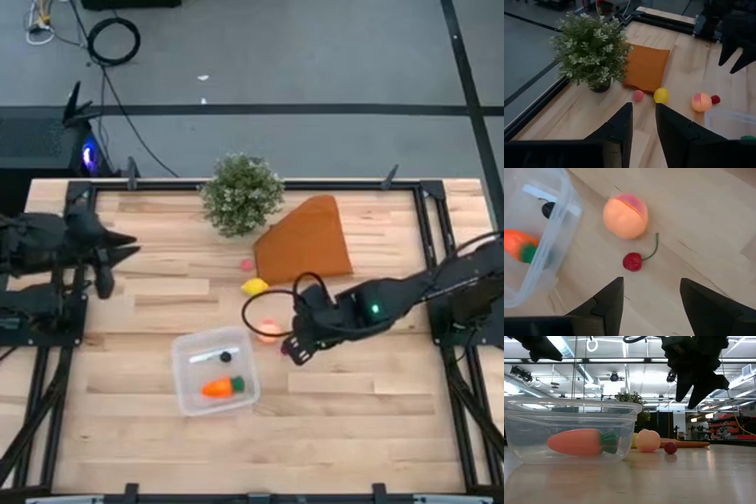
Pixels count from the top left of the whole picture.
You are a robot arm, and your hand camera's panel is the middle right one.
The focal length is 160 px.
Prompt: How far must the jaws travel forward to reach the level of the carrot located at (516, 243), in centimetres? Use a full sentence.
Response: Projected onto the approach axis, the distance from the fingertips to the carrot located at (516, 243) comes to 10.5 centimetres.

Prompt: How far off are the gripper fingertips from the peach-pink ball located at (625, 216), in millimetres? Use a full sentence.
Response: Right now, the peach-pink ball located at (625, 216) is 92 millimetres from the gripper tips.

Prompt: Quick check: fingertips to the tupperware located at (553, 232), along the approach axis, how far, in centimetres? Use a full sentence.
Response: The gripper's remaining advance to be level with the tupperware located at (553, 232) is 7.3 centimetres.

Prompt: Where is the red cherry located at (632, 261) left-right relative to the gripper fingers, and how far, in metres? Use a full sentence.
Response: The left-right offset of the red cherry located at (632, 261) with respect to the end effector is 0.015 metres left.

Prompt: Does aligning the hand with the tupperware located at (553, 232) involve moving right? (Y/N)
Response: N.

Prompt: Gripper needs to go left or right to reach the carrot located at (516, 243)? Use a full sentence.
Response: From the hand's current position, the carrot located at (516, 243) is to the left.

